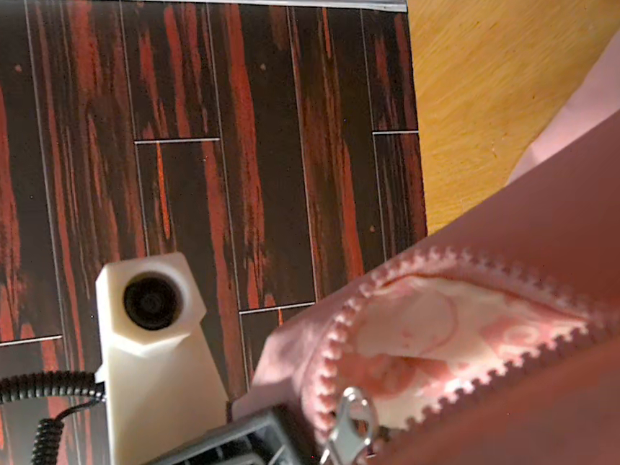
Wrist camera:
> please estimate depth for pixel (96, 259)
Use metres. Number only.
0.651
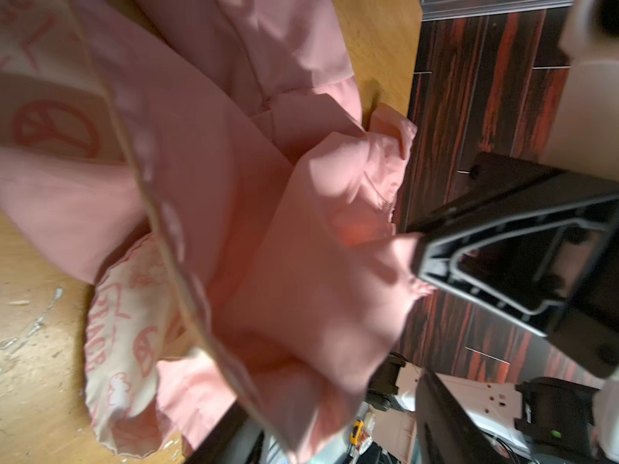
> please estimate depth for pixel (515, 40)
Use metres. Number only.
0.545
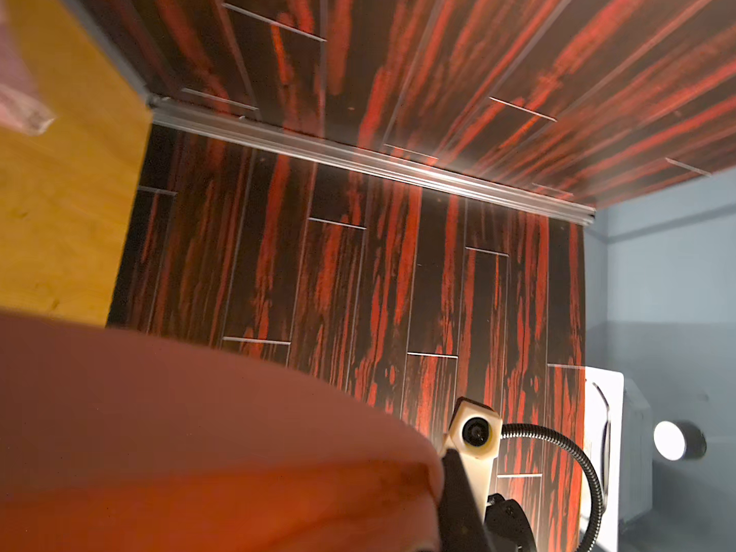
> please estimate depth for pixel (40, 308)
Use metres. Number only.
0.466
